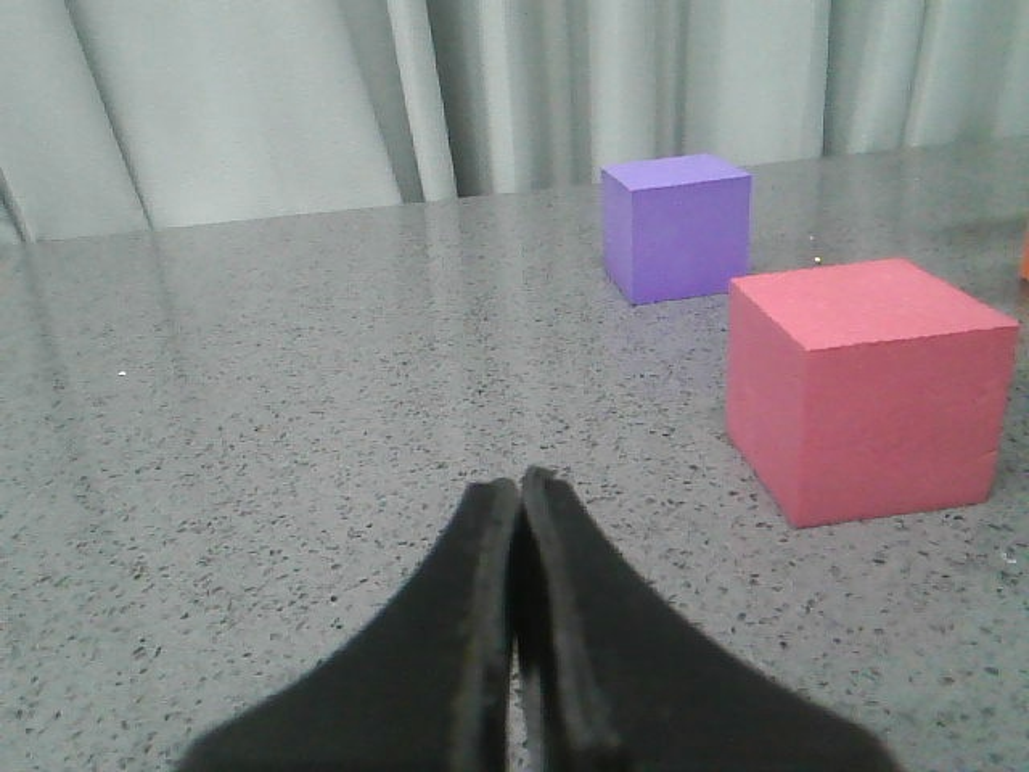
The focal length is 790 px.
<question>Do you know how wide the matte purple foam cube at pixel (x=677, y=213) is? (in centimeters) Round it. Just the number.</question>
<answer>8</answer>
